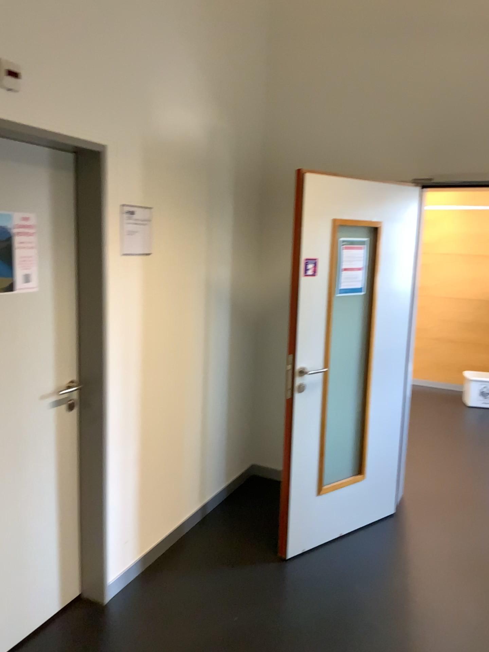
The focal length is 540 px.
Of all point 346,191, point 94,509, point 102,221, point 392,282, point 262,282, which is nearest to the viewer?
point 102,221

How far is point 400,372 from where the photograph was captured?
127 inches

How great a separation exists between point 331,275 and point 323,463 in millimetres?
1055

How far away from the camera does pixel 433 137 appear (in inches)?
123

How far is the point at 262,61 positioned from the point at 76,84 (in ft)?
5.93

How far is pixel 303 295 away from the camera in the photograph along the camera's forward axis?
8.79 feet

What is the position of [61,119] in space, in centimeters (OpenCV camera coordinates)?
(-66, -72, 198)

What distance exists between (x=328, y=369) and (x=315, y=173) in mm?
1106

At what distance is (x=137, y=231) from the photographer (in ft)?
8.06

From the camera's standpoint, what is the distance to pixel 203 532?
3.08m

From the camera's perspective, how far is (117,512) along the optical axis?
8.27 feet

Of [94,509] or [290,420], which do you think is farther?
[290,420]

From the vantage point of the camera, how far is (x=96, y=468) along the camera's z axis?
95.6 inches

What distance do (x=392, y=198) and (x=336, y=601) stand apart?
6.79 feet

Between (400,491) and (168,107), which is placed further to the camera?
(400,491)

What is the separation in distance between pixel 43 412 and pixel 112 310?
1.66ft

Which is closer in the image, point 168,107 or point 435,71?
point 168,107

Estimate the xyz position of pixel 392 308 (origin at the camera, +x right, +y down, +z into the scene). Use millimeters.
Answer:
(851, -61, 3111)

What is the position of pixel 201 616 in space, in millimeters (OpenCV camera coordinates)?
(-187, 1317, 2408)

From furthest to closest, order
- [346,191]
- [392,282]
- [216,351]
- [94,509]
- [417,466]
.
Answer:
[417,466]
[216,351]
[392,282]
[346,191]
[94,509]

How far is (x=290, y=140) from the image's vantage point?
350cm

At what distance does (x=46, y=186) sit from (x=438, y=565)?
2649mm

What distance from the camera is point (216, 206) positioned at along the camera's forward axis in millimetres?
3125
